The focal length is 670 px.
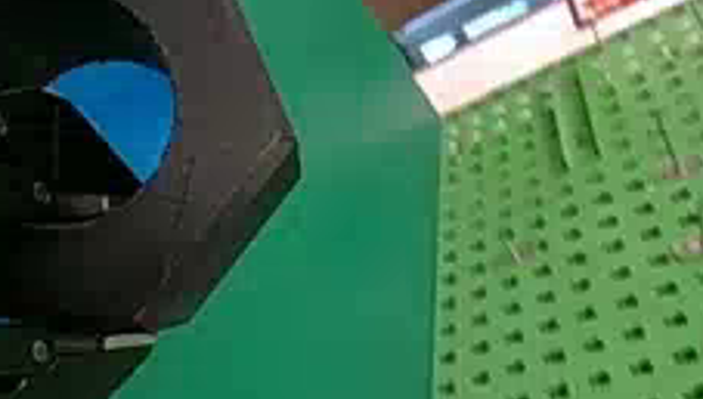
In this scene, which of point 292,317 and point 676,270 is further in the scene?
point 676,270

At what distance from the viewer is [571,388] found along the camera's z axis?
29.23 inches

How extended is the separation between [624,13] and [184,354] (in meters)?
1.285

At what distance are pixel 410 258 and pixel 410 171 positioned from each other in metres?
0.191

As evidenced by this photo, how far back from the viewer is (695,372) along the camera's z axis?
0.665 m

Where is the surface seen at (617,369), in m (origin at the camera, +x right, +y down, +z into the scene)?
(0.304, 0.194, 0.723)

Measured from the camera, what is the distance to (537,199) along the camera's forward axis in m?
1.018

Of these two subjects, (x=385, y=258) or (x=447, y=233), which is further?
(x=447, y=233)

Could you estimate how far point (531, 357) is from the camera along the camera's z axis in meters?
0.809

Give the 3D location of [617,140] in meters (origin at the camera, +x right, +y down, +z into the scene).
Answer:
(0.409, -0.091, 1.005)

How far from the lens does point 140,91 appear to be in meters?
0.516

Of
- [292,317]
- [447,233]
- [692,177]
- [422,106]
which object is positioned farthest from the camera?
[422,106]

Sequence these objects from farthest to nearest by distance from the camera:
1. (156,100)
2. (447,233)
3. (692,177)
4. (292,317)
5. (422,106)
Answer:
(422,106) → (447,233) → (692,177) → (292,317) → (156,100)

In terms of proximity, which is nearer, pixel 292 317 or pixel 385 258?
pixel 292 317

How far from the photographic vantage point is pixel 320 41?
1001mm

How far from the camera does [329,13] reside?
1.077 metres

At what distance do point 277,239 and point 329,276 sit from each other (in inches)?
3.61

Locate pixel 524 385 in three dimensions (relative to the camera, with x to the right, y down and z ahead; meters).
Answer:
(0.212, 0.227, 0.785)

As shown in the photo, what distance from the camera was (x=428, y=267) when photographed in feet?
3.351

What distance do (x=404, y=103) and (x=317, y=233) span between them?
50.4cm

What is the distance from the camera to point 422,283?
38.50 inches

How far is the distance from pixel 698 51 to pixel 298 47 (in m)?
0.631

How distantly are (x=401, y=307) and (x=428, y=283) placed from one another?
122mm
